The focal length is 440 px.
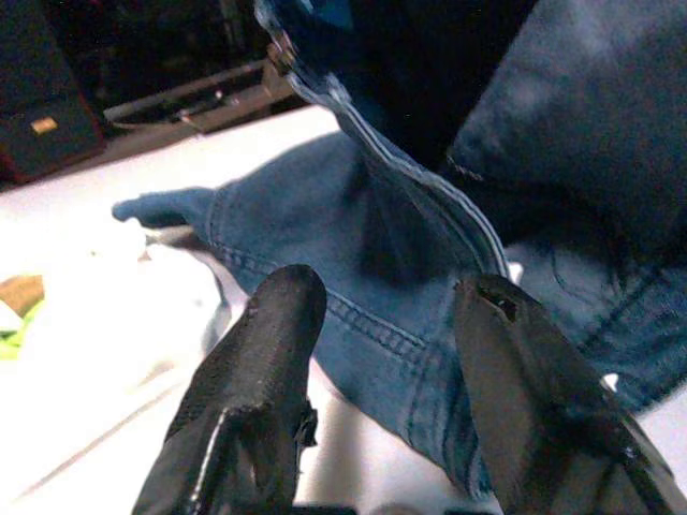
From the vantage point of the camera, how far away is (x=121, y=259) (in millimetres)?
283

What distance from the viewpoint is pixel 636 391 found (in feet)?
0.468

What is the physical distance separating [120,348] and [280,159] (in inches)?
5.03

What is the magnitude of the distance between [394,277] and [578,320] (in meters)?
0.068

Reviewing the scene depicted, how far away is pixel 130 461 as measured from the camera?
183 mm

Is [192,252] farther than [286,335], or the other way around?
[192,252]

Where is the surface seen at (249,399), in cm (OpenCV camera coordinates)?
(-1.3, 1.9, 5.9)

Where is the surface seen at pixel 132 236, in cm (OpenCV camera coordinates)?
(-14.7, -1.5, 30.1)

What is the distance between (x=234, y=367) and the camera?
63mm

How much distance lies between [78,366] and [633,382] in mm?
230

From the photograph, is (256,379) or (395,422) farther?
(395,422)

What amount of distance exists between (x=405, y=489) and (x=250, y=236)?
0.484 feet

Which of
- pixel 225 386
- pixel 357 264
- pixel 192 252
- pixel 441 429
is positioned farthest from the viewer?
pixel 192 252

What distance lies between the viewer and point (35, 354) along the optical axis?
0.211 meters

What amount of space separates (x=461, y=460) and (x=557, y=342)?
86 mm

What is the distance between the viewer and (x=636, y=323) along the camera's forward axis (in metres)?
0.146

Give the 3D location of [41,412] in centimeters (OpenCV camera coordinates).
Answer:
(-13.7, 6.9, 19.8)

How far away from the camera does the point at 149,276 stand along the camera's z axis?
0.257 meters

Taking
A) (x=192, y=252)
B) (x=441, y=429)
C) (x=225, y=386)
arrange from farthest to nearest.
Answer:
(x=192, y=252) → (x=441, y=429) → (x=225, y=386)

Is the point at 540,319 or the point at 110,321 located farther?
the point at 110,321

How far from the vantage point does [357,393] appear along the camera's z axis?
0.179 metres

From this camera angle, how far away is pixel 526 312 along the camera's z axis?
0.248 ft
